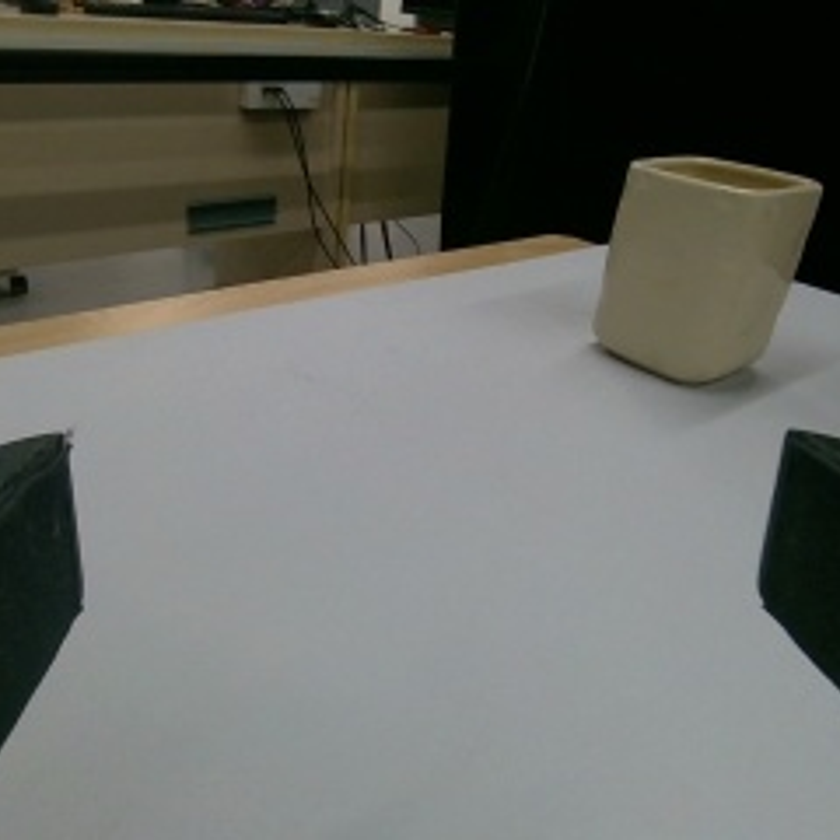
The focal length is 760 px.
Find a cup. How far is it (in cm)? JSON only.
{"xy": [715, 218], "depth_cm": 37.6}
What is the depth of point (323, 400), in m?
0.382
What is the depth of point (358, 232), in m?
1.910
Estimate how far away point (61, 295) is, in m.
2.110
